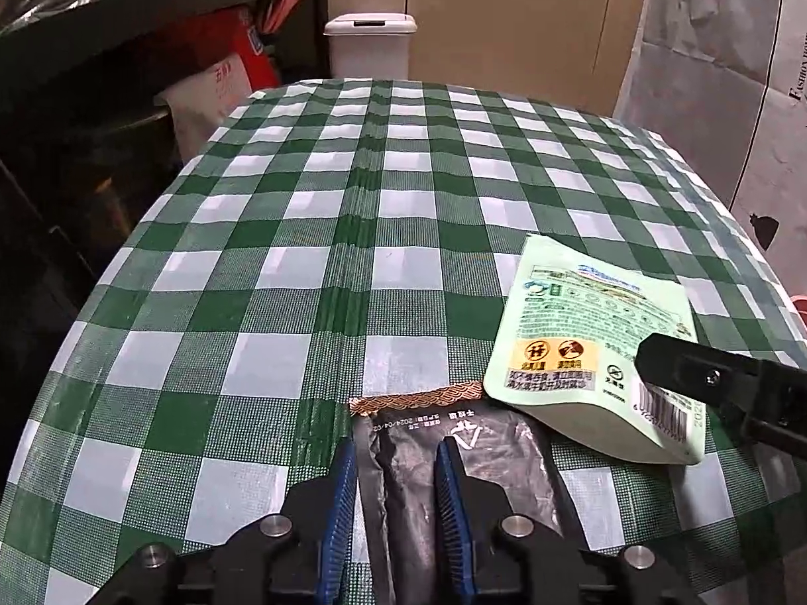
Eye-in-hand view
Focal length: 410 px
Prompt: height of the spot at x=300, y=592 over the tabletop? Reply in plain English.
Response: It's 0.05 meters up.

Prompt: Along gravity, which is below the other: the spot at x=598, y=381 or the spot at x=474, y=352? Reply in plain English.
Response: The spot at x=474, y=352 is lower.

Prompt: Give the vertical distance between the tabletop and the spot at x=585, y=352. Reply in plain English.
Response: Its height is 0.02 meters.

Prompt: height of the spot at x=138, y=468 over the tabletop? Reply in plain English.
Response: Its height is 0.00 meters.

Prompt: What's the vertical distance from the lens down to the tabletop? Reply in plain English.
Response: It's 0.13 meters up.

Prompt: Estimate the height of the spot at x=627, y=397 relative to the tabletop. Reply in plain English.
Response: Its height is 0.02 meters.

